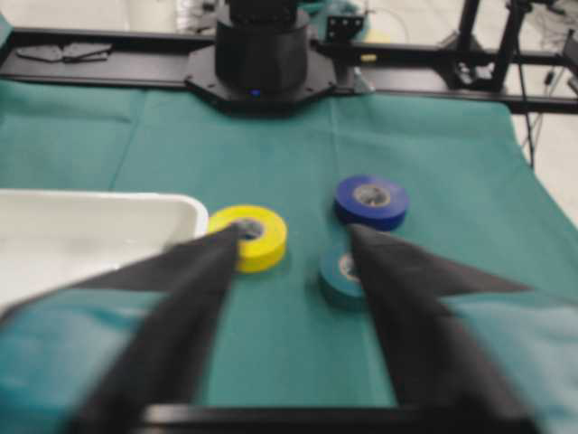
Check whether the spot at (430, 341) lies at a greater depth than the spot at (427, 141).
No
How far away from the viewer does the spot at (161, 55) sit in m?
Approx. 0.919 m
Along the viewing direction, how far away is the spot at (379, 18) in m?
Approx. 2.903 m
